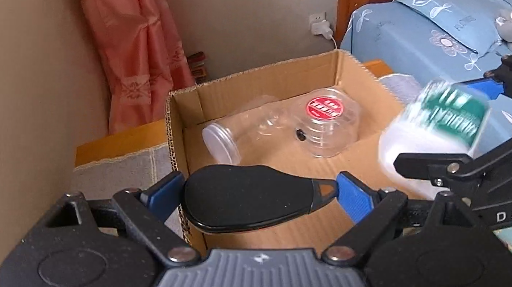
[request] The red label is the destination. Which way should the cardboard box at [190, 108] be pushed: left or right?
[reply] Right.
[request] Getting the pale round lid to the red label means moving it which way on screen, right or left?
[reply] Right.
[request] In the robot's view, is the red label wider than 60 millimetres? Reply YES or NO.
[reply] NO.
